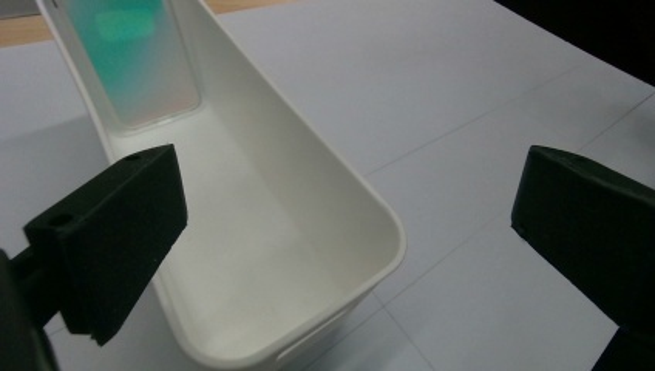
Prompt: Depth to the surface at (482,187), please. (in centimetres) Answer in a sentence.
Response: Measured from the camera, the surface at (482,187) is 30.5 centimetres away.

Prompt: Which is further off, the surface at (407,194) or the surface at (620,88)? Answer in a sentence.
Response: Checking the surface at (407,194) against the surface at (620,88), the farther from the camera turns out to be the surface at (620,88).

Prompt: Pick the farther one: the surface at (583,183) or the surface at (386,262). Answer in a sentence.
Response: Looking at the surface at (583,183) and the surface at (386,262), the one further back is the surface at (386,262).

Prompt: Give the depth of the surface at (563,121) relative to the camera. (in centimetres) Answer in a sentence.
Response: The surface at (563,121) lies at roughly 39.5 centimetres from the camera.

